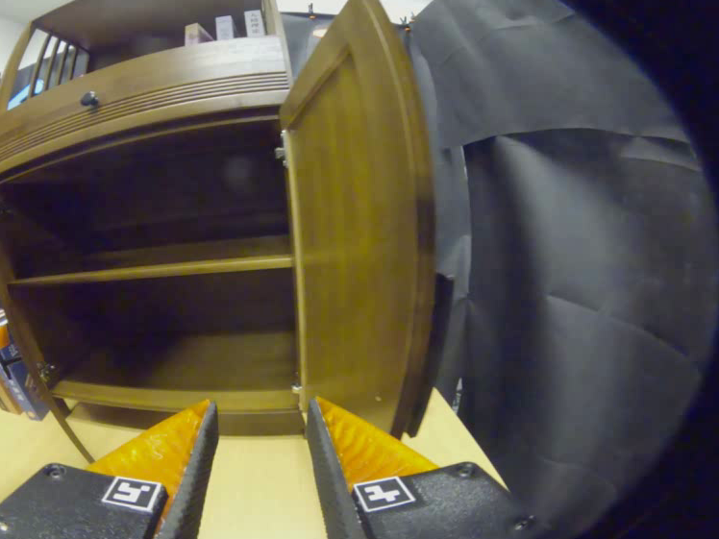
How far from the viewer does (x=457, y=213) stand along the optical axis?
3.479 ft

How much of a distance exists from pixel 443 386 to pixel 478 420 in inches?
11.06

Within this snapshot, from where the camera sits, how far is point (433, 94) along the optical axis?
3.155 ft

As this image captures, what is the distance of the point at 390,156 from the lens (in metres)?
0.134

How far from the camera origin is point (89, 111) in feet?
0.794

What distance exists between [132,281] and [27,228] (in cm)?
33.0

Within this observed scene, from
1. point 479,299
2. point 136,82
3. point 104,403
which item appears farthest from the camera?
point 479,299

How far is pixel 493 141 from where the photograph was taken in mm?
713

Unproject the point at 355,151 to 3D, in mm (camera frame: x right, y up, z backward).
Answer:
(2, 77, -169)

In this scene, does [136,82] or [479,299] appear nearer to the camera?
[136,82]

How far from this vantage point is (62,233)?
41.5cm

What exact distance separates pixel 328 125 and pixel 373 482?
0.224 meters

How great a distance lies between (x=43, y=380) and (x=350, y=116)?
0.707 meters

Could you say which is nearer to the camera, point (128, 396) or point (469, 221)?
point (128, 396)

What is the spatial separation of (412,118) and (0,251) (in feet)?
1.977

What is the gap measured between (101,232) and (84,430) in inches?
20.80

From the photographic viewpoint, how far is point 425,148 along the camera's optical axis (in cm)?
11.9

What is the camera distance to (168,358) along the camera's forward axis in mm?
559

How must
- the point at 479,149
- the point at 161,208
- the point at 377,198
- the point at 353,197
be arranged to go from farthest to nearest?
the point at 479,149 → the point at 161,208 → the point at 353,197 → the point at 377,198

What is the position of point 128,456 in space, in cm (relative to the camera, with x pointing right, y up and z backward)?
(-7.3, -7.5, -6.4)

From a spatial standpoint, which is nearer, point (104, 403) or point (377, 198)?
point (377, 198)

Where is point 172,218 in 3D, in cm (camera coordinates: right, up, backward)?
(-38.5, 13.0, -55.5)

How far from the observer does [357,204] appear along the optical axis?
18.2 centimetres
